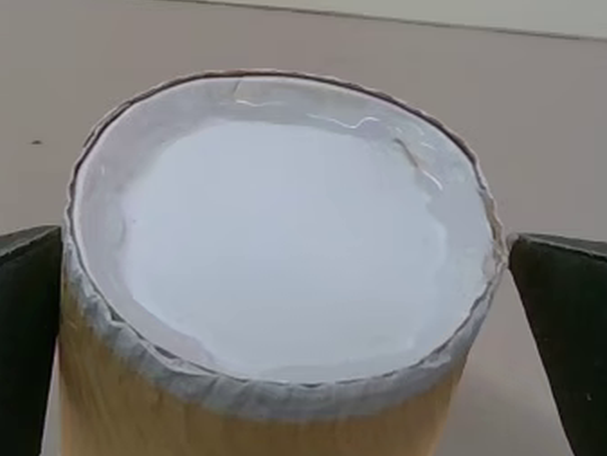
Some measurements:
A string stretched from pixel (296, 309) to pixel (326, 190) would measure 2.1 centimeters.
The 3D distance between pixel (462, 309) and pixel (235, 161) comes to 3.6 centimeters.
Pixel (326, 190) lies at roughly 9.6 centimeters from the camera.
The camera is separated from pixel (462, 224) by 9.3 centimeters.
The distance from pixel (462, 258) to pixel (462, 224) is 0.7 centimeters.
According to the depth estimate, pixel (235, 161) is 9.7 centimeters from the camera.
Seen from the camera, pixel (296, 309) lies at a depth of 8.1 centimeters.
